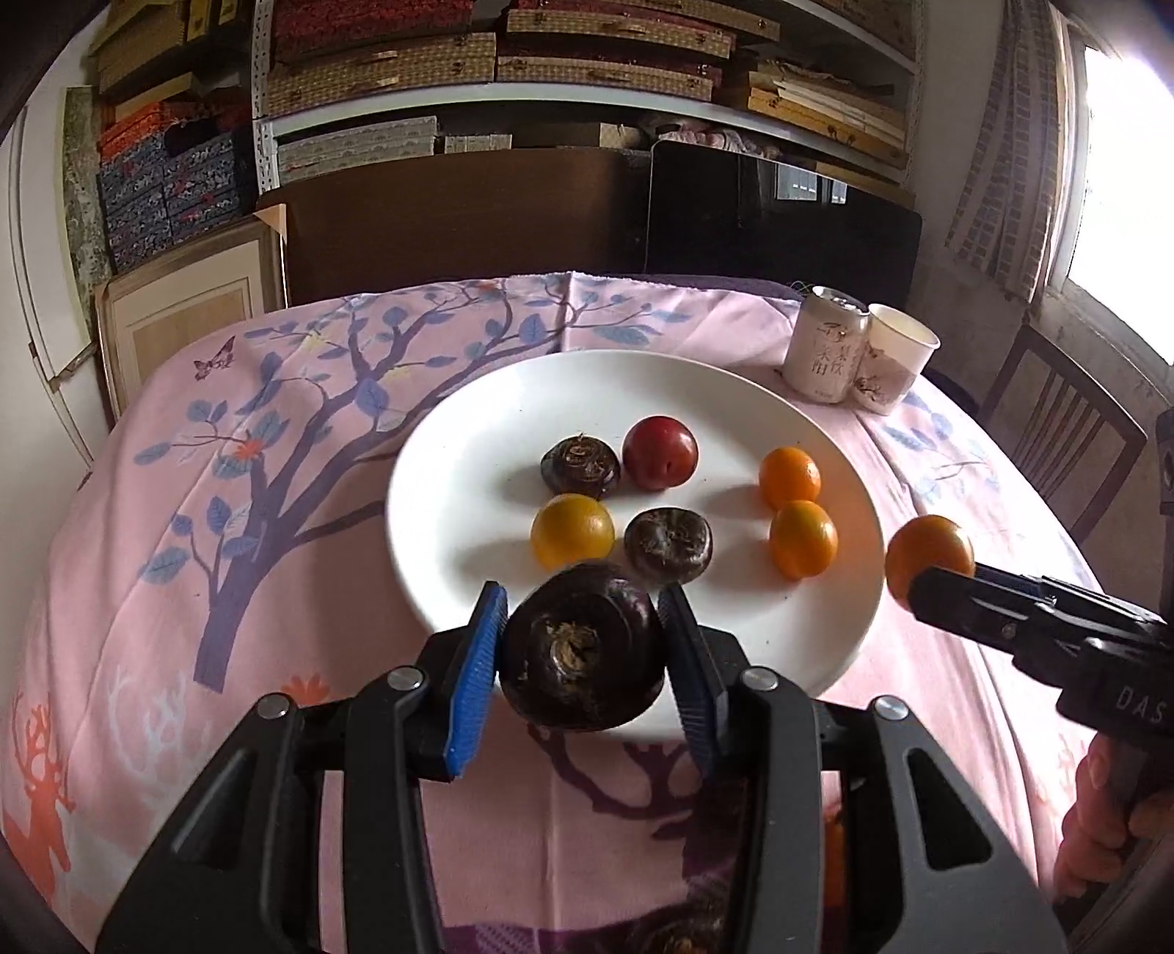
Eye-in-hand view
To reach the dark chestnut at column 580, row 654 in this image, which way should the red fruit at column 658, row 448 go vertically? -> down
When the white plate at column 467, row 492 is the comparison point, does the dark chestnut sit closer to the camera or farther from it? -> closer
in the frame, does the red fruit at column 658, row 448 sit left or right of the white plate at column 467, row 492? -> right
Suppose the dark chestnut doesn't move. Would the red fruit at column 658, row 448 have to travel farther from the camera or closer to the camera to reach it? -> closer
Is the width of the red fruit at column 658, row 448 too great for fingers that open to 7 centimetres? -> no
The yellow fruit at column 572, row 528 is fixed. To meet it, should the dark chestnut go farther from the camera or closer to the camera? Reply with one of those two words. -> farther
